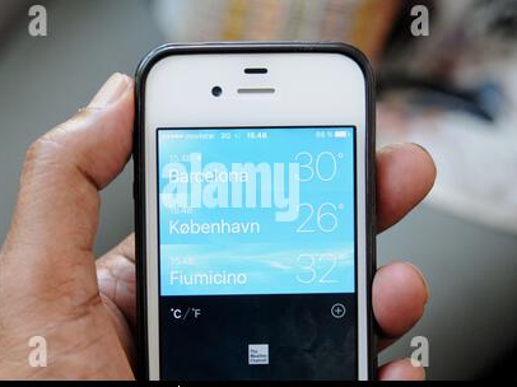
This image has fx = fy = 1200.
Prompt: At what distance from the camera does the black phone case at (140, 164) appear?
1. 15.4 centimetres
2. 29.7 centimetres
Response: 2

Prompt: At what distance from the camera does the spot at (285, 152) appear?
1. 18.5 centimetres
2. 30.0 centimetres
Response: 2

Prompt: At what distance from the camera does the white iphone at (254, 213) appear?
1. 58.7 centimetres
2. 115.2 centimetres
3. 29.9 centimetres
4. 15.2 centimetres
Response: 3

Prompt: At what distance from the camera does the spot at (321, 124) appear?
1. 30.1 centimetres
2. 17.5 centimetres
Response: 1

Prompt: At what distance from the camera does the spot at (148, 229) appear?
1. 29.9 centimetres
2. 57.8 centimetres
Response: 1

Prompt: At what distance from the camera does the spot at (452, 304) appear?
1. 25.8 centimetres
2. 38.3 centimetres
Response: 2

